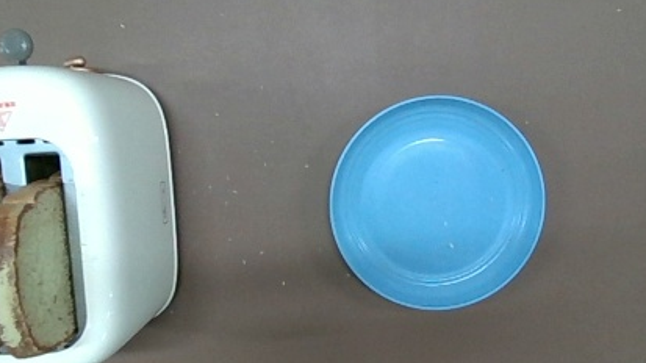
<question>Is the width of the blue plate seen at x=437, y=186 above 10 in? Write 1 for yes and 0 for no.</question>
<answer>0</answer>
